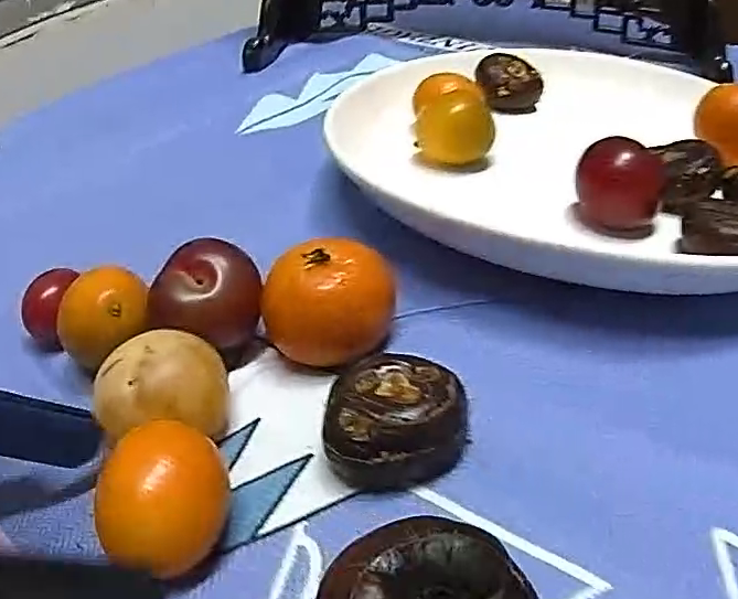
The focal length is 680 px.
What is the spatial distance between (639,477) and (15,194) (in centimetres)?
38.8

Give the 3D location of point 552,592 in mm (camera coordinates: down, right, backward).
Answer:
(70, 44, -148)

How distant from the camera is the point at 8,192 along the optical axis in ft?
1.294

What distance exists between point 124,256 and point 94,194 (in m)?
0.091

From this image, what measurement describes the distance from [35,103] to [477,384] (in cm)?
133.5

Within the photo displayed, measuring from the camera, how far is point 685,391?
20.1cm

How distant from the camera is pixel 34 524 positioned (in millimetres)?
179

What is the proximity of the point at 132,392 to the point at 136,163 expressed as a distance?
0.847ft

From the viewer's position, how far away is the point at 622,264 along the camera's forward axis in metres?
0.204

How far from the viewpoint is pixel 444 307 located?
244mm

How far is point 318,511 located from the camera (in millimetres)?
176

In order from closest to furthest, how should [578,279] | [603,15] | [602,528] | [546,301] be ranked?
[602,528]
[578,279]
[546,301]
[603,15]

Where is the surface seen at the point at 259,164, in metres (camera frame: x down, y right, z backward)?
(-0.076, -0.060, -0.369)

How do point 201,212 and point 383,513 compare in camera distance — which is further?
point 201,212

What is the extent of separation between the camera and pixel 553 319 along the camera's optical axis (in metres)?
0.235

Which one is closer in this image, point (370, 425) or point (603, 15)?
point (370, 425)

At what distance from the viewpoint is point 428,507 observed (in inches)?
6.82

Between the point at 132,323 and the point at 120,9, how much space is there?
1.327m

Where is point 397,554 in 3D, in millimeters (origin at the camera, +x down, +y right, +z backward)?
(40, 4, -102)

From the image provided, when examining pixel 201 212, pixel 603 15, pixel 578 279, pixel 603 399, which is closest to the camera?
pixel 603 399

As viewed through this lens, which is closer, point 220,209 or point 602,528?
point 602,528

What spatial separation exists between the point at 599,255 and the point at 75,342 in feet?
0.575

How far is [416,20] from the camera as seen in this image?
574 millimetres
